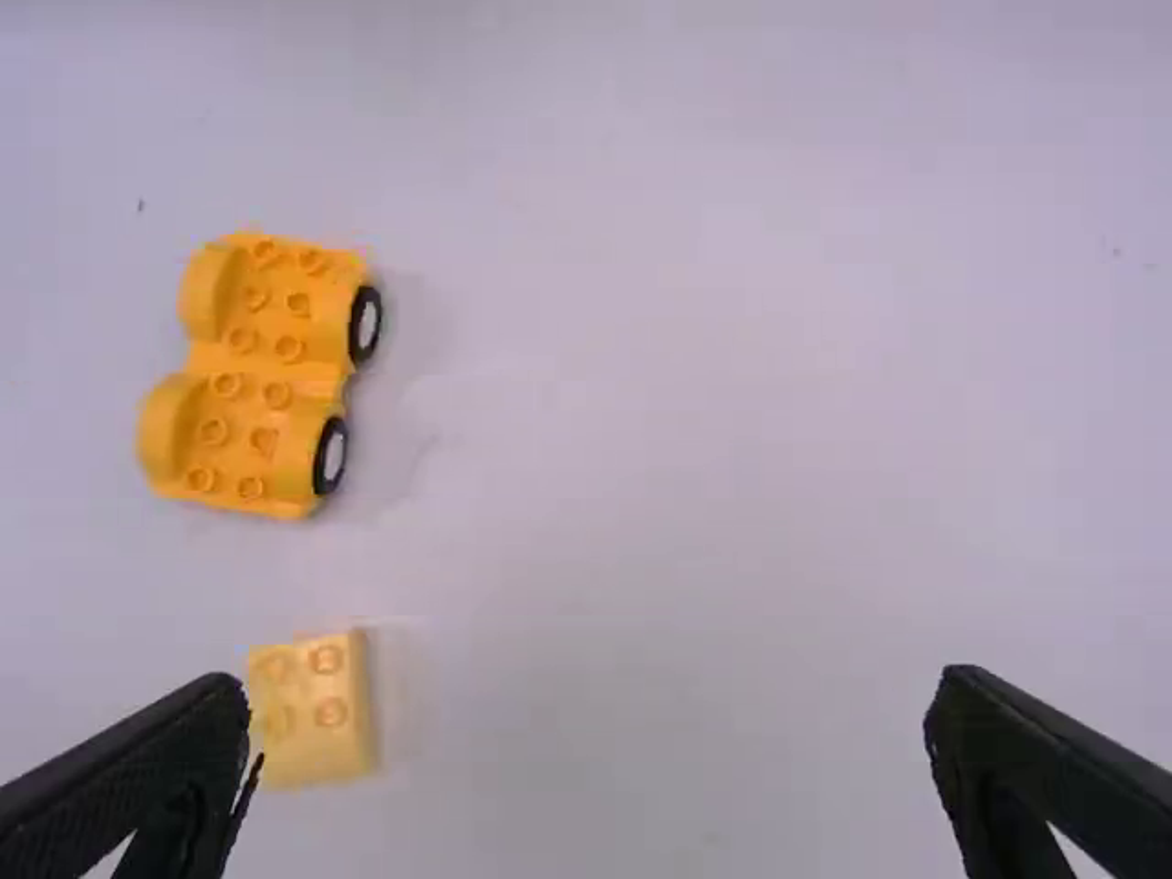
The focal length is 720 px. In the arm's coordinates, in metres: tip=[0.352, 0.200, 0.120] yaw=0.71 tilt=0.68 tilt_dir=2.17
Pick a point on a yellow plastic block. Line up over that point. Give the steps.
Yellow plastic block: pixel (306, 685)
Spot straight below the gripper: (553, 649)
Error right in the image ≈ -0.077 m
Error up in the image ≈ -0.009 m
Image right, in the arm's axes = (cos(yaw), sin(yaw)) = (cos(0.71), sin(0.71)) = (0.758, 0.652)
Image up, in the arm's axes = (-sin(yaw), cos(yaw)) = (-0.652, 0.758)
Move = error right × image right + error up × image up = -0.077 × (0.758, 0.652) + (-0.009) × (-0.652, 0.758) = (-0.052, -0.057) m
New position = tip + move = (0.352, 0.200) + (-0.052, -0.057) = (0.300, 0.143) m
Length of the move = √((-0.052)² + (-0.057)²) = 0.077 m
Already lined up (within 0.02 m)? 0.077 ≥ 0.02, so no
